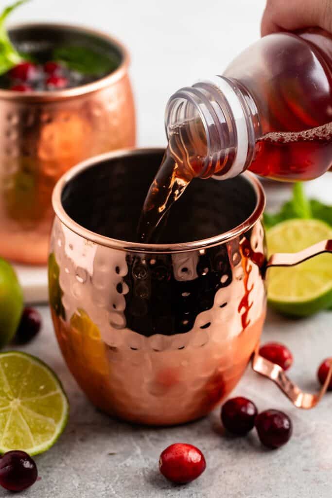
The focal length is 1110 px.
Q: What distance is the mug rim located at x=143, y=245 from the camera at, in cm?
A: ~43.1 centimeters.
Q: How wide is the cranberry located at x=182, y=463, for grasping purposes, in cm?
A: ~1.7 centimeters.
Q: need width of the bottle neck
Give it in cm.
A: ~3.9 centimeters.
